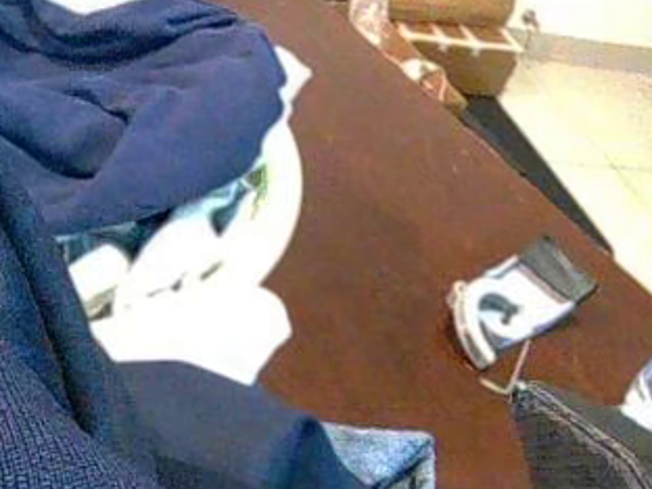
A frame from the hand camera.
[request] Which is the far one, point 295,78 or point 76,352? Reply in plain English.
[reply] For point 295,78 versus point 76,352, the deeper object is point 295,78.
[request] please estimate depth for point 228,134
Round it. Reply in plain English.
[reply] The range from the camera to point 228,134 is 38 cm.
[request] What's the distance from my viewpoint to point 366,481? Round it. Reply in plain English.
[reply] The photo places point 366,481 at a depth of 34 cm.
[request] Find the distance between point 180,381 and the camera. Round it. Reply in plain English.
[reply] In this image, the depth of point 180,381 is roughly 26 cm.
